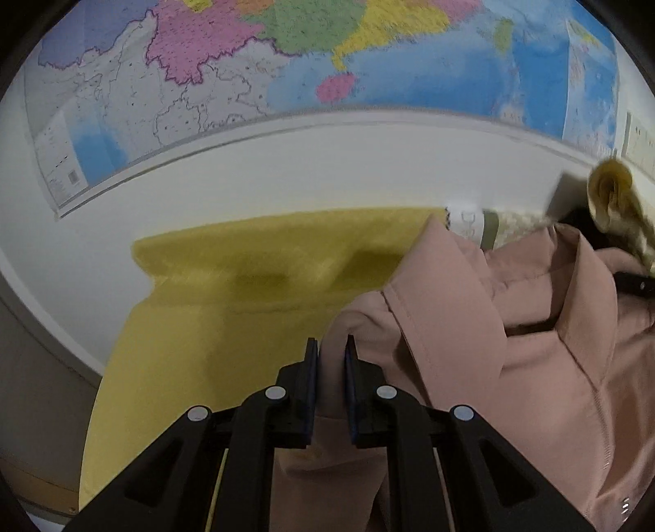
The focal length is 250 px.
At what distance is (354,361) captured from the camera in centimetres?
9.3

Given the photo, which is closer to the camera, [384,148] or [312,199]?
[384,148]

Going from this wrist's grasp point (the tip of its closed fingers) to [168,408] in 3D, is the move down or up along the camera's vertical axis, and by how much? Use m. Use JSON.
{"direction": "down", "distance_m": 0.074}

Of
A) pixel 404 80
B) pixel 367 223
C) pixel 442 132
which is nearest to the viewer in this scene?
pixel 404 80

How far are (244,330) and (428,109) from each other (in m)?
0.275

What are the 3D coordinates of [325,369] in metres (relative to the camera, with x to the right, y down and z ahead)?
(0.001, 0.035, 0.100)

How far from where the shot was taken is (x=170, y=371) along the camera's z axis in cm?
19.8

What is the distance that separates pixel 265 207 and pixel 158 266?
18.7cm

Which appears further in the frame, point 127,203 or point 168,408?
point 127,203

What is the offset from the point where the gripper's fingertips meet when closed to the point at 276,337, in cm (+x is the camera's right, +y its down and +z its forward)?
(-4.2, 1.2, 8.8)

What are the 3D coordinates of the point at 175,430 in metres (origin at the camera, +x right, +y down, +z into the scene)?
(-0.043, 0.043, 0.055)

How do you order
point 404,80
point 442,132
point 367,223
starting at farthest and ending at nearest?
point 367,223, point 442,132, point 404,80

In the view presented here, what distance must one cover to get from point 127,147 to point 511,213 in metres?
0.493

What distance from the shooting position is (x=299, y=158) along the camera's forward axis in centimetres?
23.4

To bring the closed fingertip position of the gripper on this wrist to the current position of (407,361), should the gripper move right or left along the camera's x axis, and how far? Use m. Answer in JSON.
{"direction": "right", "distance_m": 0.038}

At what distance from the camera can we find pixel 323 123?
20.6 cm

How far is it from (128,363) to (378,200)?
0.327m

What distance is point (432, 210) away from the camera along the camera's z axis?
0.836 feet

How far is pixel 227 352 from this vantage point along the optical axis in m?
0.211

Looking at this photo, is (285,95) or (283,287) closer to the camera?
(285,95)

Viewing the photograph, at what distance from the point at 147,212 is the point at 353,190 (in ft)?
0.927

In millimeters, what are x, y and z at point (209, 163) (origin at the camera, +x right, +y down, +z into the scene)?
(-128, -135, 239)

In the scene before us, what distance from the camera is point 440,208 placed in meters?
0.254

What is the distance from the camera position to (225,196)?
0.268 metres

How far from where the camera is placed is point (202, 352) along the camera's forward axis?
0.697 ft

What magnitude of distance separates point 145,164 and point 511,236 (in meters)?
0.468

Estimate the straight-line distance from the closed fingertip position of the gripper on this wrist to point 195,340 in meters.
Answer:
0.158
